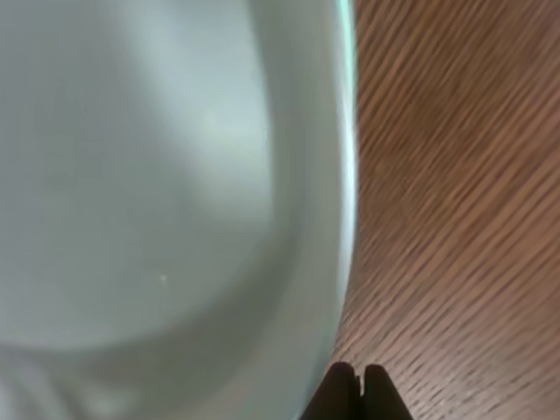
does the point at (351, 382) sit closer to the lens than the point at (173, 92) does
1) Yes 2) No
1
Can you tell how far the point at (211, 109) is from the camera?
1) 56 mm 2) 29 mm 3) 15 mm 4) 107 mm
4
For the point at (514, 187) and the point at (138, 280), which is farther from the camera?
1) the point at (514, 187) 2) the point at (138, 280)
2
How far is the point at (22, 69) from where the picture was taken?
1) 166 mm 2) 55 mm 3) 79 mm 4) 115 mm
4
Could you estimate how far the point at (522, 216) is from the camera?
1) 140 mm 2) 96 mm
2
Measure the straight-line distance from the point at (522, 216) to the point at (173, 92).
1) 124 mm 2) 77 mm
2
